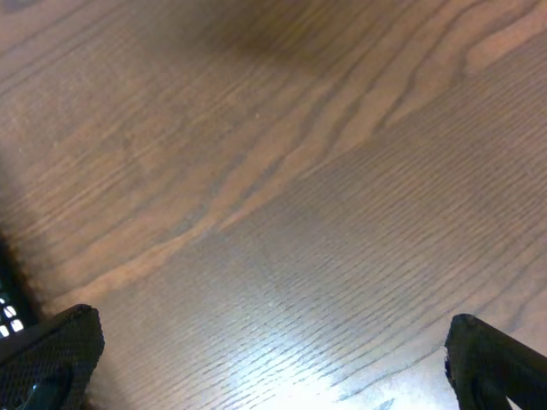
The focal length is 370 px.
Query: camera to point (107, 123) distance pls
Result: 30.1cm.
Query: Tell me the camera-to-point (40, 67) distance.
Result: 30.5cm.
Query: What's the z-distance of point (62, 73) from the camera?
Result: 30.4cm.
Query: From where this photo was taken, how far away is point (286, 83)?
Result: 28.6cm.
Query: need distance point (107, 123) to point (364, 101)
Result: 20.6cm.
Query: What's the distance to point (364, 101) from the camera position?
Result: 28.1cm.
